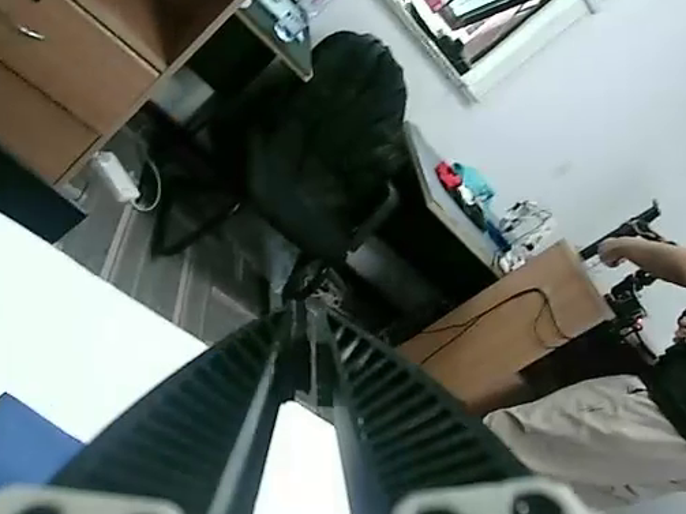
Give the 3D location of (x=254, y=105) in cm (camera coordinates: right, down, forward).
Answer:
(-31.9, -54.6, 219.8)

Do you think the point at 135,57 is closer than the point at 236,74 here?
Yes

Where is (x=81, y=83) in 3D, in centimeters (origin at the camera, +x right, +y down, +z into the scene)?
(-55.8, -36.9, 129.2)

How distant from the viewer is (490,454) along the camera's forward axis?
9.2cm

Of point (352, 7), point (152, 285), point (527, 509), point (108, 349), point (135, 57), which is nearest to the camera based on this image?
point (527, 509)

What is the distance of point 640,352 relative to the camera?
1.84 metres

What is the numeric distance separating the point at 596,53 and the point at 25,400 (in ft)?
8.18

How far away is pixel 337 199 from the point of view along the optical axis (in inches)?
89.36

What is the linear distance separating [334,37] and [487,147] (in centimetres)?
83.3

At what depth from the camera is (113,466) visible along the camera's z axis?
0.284 feet

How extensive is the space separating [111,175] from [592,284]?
1.52m

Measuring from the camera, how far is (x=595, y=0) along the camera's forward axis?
2323mm

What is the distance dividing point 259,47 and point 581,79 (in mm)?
1292

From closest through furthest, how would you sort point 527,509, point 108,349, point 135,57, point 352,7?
point 527,509, point 108,349, point 135,57, point 352,7

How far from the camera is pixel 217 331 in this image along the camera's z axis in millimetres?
1902

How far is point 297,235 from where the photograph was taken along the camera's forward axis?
1943 millimetres

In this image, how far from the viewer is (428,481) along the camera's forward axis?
8.7cm

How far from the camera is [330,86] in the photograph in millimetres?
2147

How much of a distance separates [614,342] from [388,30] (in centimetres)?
139.0

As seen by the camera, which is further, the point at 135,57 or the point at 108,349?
the point at 135,57

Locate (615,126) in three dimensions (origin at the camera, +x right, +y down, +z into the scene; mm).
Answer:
(1126, -542, 2573)

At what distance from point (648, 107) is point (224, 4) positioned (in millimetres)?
1918

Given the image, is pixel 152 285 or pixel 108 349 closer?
pixel 108 349
